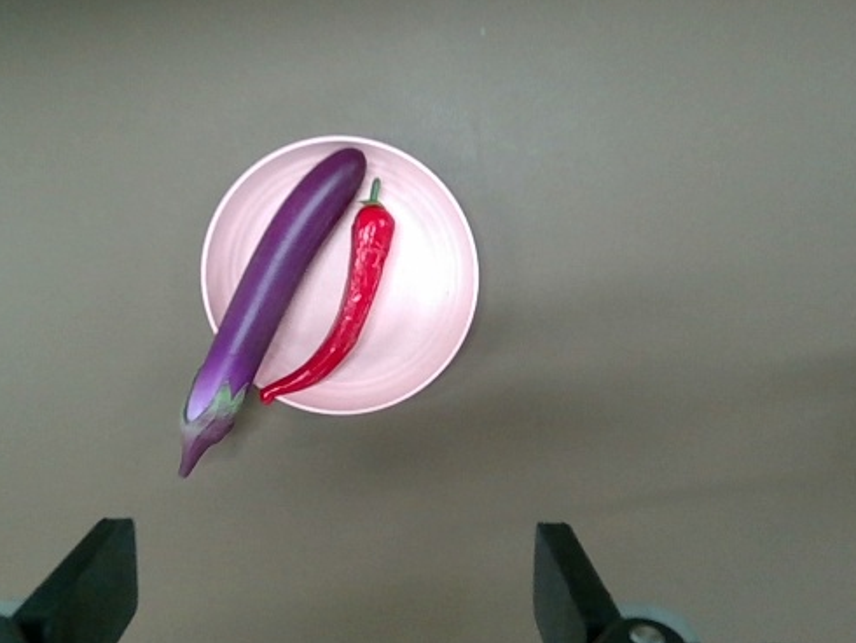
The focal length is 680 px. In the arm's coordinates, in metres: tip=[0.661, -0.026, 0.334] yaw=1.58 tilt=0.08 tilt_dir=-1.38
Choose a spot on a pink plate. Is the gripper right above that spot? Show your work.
Pink plate: at (432, 292)
Going straight down, the gripper lands at: (405, 318)
Offset right in the image ≈ 0.020 m
Offset up in the image ≈ 0.019 m
Image right, in the arm's axes = (cos(yaw), sin(yaw)) = (cos(1.58), sin(1.58)) = (-0.009, 1.000)
Image up, in the arm's axes = (-sin(yaw), cos(yaw)) = (-1.000, -0.009)
Move = offset right * image right + offset up * image up = 0.020 * (-0.009, 1.000) + 0.019 * (-1.000, -0.009) = (-0.019, 0.020) m
New position = tip + move = (0.661, -0.026) + (-0.019, 0.020) = (0.642, -0.006) m
Length of the move = sqrt((-0.019)^2 + 0.020^2) = 0.028 m
Lined up (within 0.02 m)? 0.028 >= 0.02, so no
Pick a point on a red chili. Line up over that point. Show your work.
Red chili: at (355, 292)
Going straight down, the gripper lands at: (405, 318)
Offset right in the image ≈ -0.033 m
Offset up in the image ≈ 0.022 m
Image right, in the arm's axes = (cos(yaw), sin(yaw)) = (cos(1.58), sin(1.58)) = (-0.009, 1.000)
Image up, in the arm's axes = (-sin(yaw), cos(yaw)) = (-1.000, -0.009)
Move = offset right * image right + offset up * image up = -0.033 * (-0.009, 1.000) + 0.022 * (-1.000, -0.009) = (-0.022, -0.033) m
New position = tip + move = (0.661, -0.026) + (-0.022, -0.033) = (0.639, -0.059) m
Length of the move = sqrt((-0.022)^2 + (-0.033)^2) = 0.040 m
Lined up before moving (within 0.02 m)? 0.040 >= 0.02, so no
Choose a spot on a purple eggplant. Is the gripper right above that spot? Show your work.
Purple eggplant: at (275, 282)
Going straight down, the gripper lands at: (405, 318)
Offset right in the image ≈ -0.085 m
Offset up in the image ≈ 0.032 m
Image right, in the arm's axes = (cos(yaw), sin(yaw)) = (cos(1.58), sin(1.58)) = (-0.009, 1.000)
Image up, in the arm's axes = (-sin(yaw), cos(yaw)) = (-1.000, -0.009)
Move = offset right * image right + offset up * image up = -0.085 * (-0.009, 1.000) + 0.032 * (-1.000, -0.009) = (-0.031, -0.085) m
New position = tip + move = (0.661, -0.026) + (-0.031, -0.085) = (0.630, -0.111) m
Length of the move = sqrt((-0.031)^2 + (-0.085)^2) = 0.090 m
Lined up (within 0.02 m)? 0.090 >= 0.02, so no
